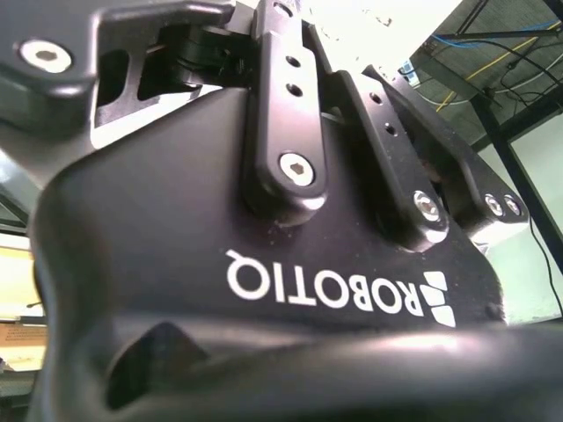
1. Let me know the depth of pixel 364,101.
Roughly 111mm
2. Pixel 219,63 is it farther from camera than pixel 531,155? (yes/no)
No
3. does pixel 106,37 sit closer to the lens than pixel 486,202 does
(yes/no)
Yes
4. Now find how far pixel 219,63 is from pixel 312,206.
Roughly 83mm
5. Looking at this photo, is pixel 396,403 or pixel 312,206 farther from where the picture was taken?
Pixel 312,206
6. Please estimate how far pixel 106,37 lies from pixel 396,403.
Roughly 95mm
